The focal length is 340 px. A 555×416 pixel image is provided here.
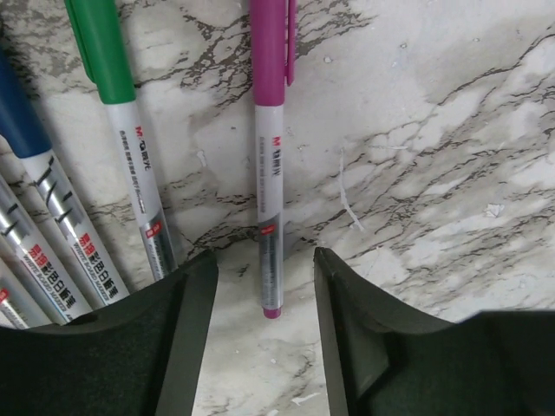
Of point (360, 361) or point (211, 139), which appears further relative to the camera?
point (211, 139)

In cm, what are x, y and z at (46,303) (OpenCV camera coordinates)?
(-10.0, 3.9, 14.3)

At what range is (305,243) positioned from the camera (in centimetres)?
15.8

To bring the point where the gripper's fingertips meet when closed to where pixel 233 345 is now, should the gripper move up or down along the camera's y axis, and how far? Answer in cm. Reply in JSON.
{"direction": "down", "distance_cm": 5.2}

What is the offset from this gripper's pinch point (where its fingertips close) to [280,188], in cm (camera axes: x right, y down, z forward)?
(0.7, -2.8, -1.5)

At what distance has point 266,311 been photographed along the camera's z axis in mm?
166

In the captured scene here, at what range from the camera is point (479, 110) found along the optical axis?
0.14 m

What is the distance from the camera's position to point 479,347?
0.04 meters

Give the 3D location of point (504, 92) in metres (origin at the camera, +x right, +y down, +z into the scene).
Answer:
(0.095, -0.051, 0.143)

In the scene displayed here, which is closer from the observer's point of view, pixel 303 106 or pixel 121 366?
pixel 121 366

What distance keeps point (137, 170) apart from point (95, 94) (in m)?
0.03

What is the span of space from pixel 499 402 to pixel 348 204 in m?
0.12

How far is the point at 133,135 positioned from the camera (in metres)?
0.11

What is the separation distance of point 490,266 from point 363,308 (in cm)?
14.8

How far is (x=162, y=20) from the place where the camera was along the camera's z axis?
107 mm

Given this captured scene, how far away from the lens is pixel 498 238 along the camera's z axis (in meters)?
0.18

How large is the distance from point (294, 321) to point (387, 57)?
0.433ft

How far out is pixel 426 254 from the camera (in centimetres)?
17.7

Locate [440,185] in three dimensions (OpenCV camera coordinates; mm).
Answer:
(75, -13, 159)

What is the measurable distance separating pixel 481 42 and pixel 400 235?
8.8 centimetres

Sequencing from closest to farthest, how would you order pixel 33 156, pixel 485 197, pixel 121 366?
pixel 121 366, pixel 33 156, pixel 485 197

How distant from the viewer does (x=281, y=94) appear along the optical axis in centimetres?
11.7

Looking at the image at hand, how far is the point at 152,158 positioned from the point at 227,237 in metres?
0.04

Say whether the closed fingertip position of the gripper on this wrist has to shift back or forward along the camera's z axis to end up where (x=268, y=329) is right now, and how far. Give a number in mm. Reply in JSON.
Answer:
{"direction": "forward", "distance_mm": 30}

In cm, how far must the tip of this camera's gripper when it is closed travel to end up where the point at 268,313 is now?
3.6

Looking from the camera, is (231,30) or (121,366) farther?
(231,30)

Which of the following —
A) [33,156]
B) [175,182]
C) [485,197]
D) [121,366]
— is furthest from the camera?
[485,197]
